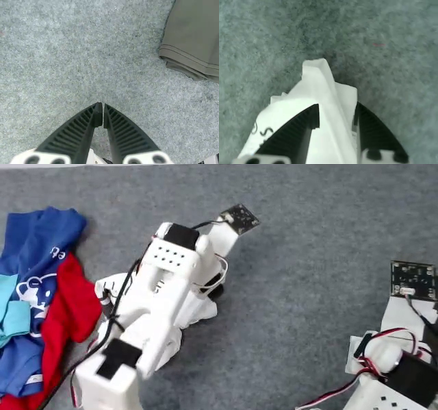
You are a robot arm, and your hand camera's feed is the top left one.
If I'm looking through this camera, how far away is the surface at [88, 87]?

around 9.8 inches

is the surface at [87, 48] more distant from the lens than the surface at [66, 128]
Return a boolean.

true

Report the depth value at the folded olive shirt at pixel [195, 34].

around 9.7 inches

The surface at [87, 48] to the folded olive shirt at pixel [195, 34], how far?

around 6.8 inches

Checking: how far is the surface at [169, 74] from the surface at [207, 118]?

around 4.2 inches

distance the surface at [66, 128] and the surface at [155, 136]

around 8.1 inches

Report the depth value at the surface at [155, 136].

around 10.4 inches

